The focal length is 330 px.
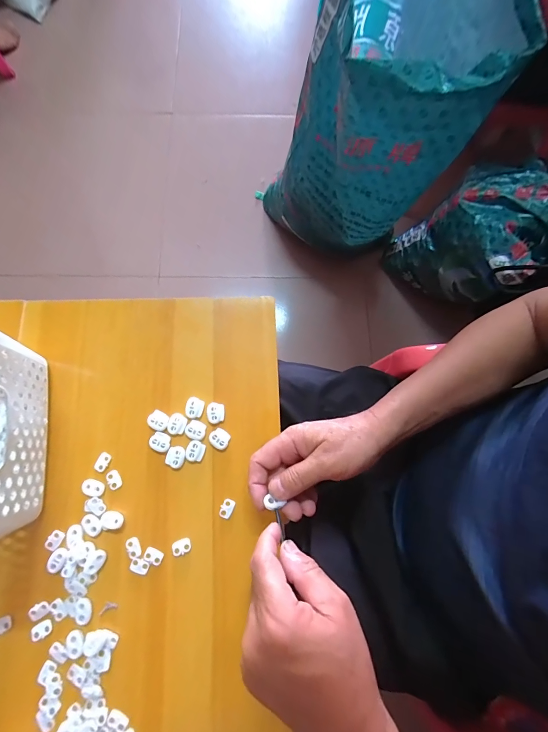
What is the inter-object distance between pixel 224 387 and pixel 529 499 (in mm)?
292

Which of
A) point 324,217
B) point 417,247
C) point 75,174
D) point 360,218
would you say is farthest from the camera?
point 75,174

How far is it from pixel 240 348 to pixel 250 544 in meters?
0.211

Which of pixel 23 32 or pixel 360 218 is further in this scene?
pixel 23 32

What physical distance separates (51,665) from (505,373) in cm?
52.3

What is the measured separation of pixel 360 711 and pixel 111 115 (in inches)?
60.43

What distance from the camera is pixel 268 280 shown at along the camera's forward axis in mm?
990

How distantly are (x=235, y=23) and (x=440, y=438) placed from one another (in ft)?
4.968

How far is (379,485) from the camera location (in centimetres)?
39.8

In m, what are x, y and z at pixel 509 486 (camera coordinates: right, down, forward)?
(0.197, 0.101, 0.277)

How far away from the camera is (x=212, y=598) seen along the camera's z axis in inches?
13.00

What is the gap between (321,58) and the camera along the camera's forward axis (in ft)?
1.904

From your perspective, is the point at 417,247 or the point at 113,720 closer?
the point at 113,720

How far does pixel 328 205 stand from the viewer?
0.762 m

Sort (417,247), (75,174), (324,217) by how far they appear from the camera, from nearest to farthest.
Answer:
1. (324,217)
2. (417,247)
3. (75,174)

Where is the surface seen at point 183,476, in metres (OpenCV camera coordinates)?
(-0.098, 0.119, 0.357)

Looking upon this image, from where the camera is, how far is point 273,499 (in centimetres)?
30.8

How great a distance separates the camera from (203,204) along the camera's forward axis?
1024mm

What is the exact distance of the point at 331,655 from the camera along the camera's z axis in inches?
8.20

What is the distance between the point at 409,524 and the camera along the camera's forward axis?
373mm

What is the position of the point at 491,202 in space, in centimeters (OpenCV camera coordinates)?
(47.3, -35.4, 72.3)

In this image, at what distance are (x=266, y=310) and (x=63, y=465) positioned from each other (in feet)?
0.920

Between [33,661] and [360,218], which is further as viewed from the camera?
[360,218]
